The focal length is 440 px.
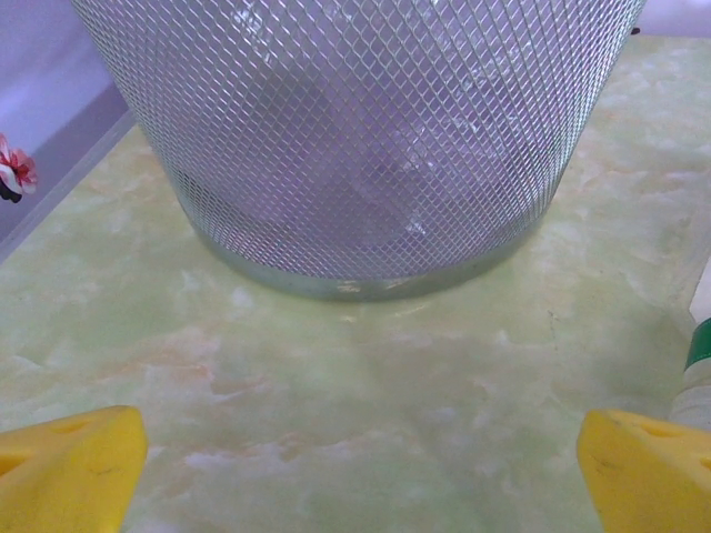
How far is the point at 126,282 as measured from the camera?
0.21 metres

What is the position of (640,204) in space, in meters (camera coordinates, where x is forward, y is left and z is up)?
(0.227, -0.150, 0.032)

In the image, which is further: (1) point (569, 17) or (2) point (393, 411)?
(2) point (393, 411)

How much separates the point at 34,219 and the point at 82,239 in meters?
0.04

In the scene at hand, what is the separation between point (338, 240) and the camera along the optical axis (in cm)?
16.0

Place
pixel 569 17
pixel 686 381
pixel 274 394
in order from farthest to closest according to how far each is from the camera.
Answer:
pixel 274 394 → pixel 686 381 → pixel 569 17

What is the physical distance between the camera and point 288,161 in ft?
0.43

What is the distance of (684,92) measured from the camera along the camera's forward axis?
295 mm

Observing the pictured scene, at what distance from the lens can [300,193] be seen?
0.14 meters

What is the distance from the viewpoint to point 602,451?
84 mm

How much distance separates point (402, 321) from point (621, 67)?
282 millimetres

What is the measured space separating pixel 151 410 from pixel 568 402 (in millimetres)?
159

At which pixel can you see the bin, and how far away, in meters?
[356,133], 0.123 meters

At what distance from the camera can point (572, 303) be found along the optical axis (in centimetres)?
19.0

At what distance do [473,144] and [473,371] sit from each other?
8.8cm

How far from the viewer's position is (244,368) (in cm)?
17.8

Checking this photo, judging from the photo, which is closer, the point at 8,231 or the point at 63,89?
the point at 8,231

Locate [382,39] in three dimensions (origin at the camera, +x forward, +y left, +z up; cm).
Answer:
(10.4, -0.6, 5.4)
